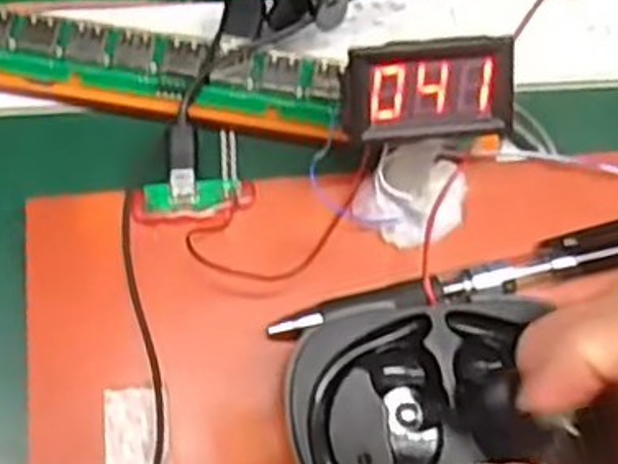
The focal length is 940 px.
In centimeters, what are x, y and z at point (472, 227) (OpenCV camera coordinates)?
(5.2, -0.2, 31.6)

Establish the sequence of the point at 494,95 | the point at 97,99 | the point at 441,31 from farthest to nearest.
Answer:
the point at 441,31 > the point at 97,99 > the point at 494,95

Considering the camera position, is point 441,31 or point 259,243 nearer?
point 259,243

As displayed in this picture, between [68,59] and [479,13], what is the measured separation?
152 mm

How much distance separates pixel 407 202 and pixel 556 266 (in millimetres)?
48

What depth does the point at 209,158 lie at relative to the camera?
1.082 ft

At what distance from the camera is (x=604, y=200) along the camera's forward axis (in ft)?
1.06

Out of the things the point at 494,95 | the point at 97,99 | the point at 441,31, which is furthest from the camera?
the point at 441,31

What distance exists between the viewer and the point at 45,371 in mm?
291

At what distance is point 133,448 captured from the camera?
0.29 metres

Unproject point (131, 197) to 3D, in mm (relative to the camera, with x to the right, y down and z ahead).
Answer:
(-59, -11, 308)

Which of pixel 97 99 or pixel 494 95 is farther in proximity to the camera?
pixel 97 99

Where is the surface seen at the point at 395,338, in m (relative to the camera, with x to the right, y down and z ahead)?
(0.024, 0.030, 0.280)

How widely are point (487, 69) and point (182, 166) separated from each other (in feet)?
0.33

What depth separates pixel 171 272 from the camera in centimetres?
30.2

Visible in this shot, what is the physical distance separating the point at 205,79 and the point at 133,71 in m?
0.03

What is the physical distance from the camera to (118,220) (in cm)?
30.5

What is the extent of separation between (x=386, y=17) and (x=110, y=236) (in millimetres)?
134

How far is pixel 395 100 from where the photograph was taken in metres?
0.28

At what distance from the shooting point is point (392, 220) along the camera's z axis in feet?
1.02

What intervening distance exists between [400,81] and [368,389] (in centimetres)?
8.8

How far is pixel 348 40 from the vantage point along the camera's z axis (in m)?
0.35

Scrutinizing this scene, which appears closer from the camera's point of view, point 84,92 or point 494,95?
point 494,95
